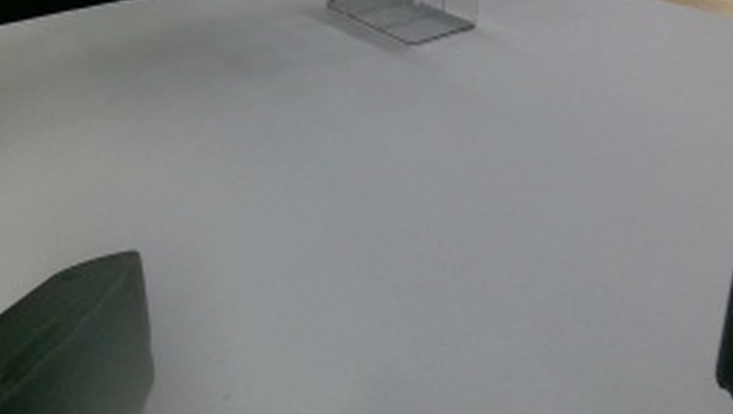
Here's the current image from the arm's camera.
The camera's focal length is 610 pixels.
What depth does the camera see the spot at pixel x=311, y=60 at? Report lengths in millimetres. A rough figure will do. Around 409 millimeters
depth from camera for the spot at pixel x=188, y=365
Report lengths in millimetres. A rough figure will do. Around 197 millimeters
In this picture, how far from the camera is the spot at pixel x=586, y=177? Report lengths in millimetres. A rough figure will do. Around 264 millimeters
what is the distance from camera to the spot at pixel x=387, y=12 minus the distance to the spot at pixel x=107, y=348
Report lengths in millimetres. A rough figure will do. Around 341 millimeters
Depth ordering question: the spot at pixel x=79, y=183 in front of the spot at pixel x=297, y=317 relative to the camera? No
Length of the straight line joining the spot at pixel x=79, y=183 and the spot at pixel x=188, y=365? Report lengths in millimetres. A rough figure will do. Around 149 millimeters
